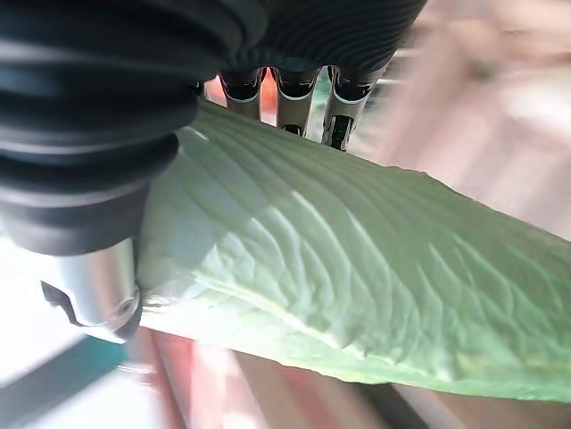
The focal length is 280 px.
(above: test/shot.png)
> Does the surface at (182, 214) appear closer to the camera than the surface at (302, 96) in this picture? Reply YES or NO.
YES
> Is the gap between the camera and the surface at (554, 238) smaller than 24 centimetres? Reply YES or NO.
YES
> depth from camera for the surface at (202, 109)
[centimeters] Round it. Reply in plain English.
It's about 10 centimetres away.
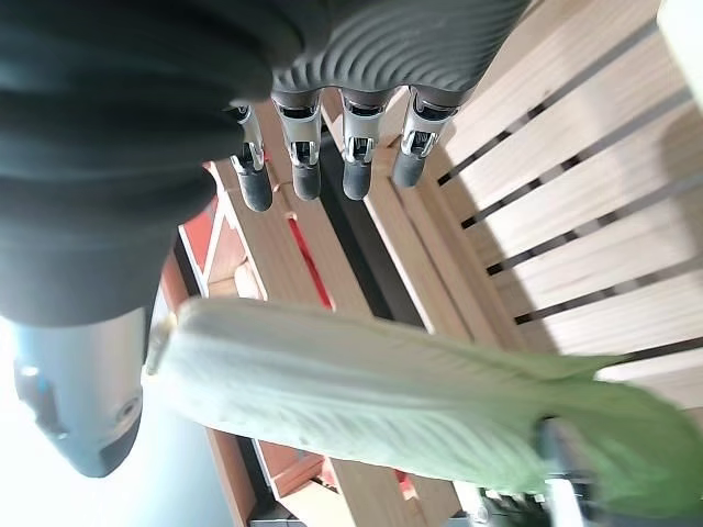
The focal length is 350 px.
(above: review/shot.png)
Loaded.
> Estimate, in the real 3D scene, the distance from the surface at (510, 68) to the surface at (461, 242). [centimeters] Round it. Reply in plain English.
The distance is about 21 centimetres.
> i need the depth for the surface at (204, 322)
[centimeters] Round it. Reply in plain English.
The depth is 9 centimetres.
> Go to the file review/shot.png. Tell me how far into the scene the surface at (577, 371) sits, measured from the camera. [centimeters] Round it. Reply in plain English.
About 15 centimetres from the camera.
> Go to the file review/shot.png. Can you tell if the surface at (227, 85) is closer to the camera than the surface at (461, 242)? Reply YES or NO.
YES
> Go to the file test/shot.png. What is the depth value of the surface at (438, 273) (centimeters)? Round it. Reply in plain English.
Depth: 10 centimetres.
